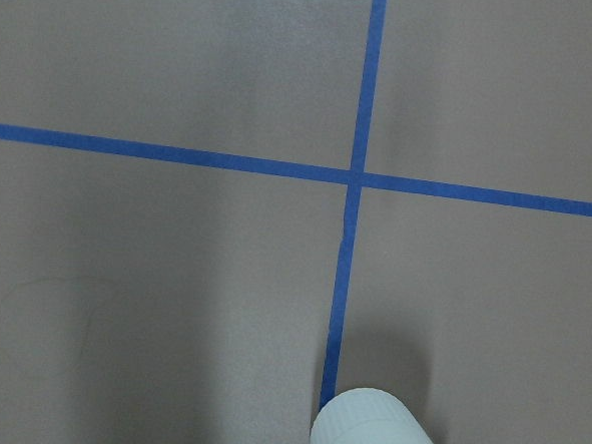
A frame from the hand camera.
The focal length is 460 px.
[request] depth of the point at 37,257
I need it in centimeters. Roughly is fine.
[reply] 32 cm
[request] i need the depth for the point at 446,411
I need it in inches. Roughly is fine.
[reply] 13 in
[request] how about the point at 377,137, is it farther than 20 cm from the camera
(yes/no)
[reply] Yes
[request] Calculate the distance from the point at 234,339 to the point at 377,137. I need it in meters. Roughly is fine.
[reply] 0.17 m
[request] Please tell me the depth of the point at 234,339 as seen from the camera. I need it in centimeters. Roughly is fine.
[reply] 33 cm
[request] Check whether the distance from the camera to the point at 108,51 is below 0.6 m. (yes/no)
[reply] Yes
